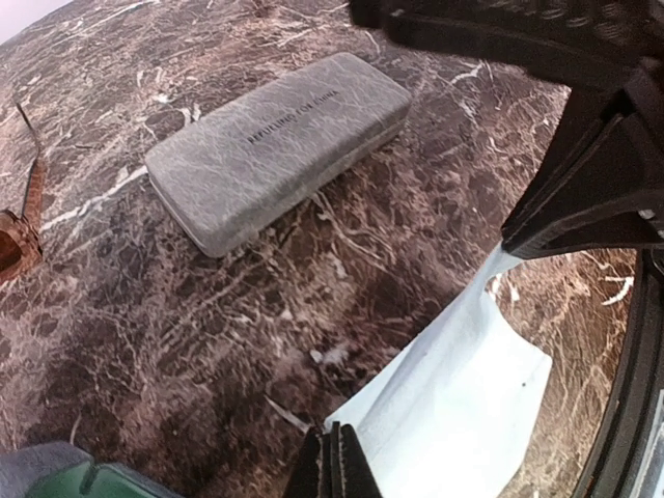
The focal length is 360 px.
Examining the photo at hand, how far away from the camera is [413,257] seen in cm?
19.5

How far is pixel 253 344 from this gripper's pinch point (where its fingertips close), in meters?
0.080

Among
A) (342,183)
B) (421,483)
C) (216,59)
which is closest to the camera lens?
(421,483)

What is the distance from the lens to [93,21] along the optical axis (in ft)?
0.944

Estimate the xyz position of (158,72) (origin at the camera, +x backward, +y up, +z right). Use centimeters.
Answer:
(-24.7, 14.7, -13.6)

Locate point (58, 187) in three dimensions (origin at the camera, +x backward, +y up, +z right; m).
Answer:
(-0.188, 0.042, -0.175)

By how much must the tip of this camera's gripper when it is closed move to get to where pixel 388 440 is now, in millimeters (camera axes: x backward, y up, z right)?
(-45, -28, 26)

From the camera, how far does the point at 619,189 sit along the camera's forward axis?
0.070 metres

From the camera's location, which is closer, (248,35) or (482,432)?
(482,432)

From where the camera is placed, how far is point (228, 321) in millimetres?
167

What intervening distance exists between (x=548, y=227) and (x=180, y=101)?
0.244 metres

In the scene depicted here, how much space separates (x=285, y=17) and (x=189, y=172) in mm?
244

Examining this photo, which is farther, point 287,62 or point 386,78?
point 287,62

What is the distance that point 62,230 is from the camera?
0.576 feet

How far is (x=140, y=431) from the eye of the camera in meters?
0.136

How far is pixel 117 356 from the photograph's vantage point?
151mm

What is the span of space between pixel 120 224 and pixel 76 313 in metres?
0.057

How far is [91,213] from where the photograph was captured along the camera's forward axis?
0.601ft

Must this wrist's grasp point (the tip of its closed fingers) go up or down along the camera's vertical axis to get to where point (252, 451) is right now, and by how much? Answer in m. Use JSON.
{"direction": "down", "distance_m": 0.036}

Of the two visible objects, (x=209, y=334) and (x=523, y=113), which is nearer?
(x=209, y=334)

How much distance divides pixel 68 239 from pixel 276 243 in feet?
0.415

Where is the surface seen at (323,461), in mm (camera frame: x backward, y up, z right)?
(-74, -50, 0)

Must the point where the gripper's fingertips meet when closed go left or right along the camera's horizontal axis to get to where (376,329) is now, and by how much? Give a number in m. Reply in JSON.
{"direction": "right", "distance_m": 0.024}

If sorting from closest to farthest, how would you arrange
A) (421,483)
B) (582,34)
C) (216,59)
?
1. (582,34)
2. (421,483)
3. (216,59)

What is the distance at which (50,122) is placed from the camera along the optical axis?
0.699 ft

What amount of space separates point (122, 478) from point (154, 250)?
0.384 ft

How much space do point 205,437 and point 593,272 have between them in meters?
0.268
